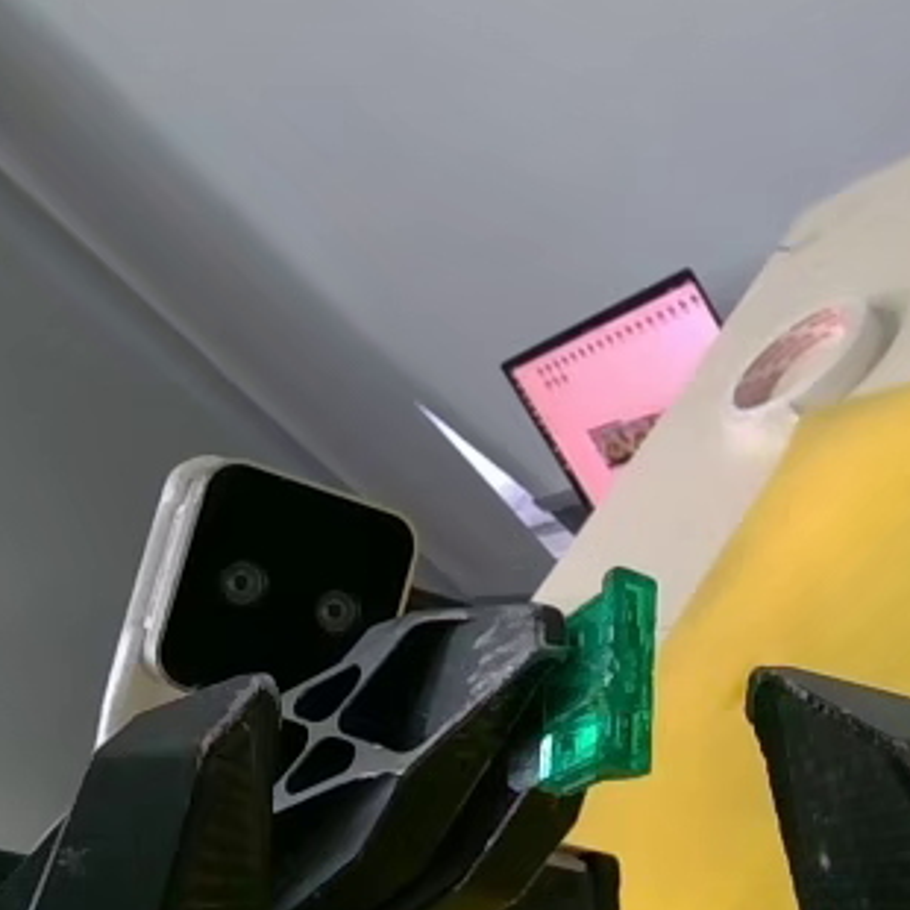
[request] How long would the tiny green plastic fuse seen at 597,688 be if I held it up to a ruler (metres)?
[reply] About 0.017 m.
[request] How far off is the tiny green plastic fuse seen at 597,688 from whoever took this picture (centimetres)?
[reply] About 9.8 cm.
